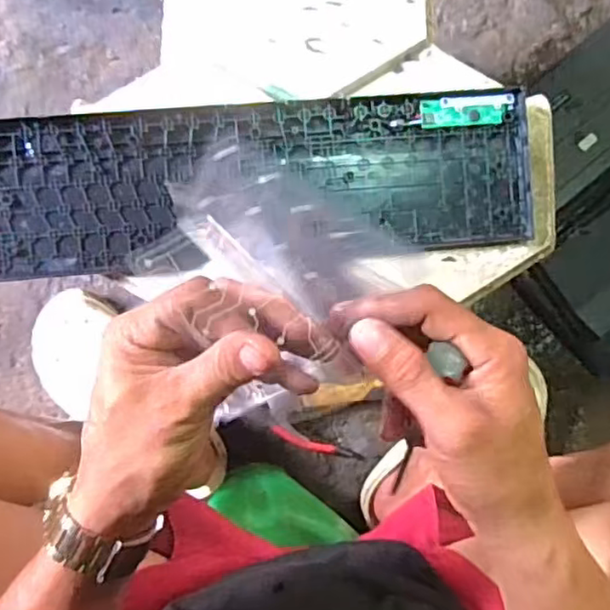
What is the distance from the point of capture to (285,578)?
0.434 m

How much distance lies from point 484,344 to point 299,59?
0.311 m

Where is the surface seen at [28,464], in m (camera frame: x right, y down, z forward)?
(-0.188, 0.108, 0.428)

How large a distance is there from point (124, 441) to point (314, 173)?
0.288 meters

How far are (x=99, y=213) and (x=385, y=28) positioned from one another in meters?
0.275

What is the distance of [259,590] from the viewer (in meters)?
0.422

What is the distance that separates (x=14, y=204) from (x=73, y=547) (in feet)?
0.946

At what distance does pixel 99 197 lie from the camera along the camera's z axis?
1.593 ft

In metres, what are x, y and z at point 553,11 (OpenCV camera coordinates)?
(0.309, -0.366, 0.790)

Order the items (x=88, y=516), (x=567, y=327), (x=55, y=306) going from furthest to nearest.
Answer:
1. (x=567, y=327)
2. (x=55, y=306)
3. (x=88, y=516)

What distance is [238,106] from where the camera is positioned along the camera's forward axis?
49.0 cm

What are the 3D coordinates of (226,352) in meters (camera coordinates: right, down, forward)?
(-0.034, 0.020, 0.272)

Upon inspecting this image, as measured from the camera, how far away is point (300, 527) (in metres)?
0.613

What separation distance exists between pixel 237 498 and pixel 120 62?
51.7 cm

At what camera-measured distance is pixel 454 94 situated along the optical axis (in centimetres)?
50.9

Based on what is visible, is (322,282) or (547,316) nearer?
(322,282)

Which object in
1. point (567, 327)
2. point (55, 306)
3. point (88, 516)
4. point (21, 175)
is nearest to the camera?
point (88, 516)

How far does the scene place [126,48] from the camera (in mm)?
741

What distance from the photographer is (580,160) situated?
743mm

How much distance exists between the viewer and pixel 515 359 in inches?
11.97

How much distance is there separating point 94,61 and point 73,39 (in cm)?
3.5

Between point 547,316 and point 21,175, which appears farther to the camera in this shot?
point 547,316
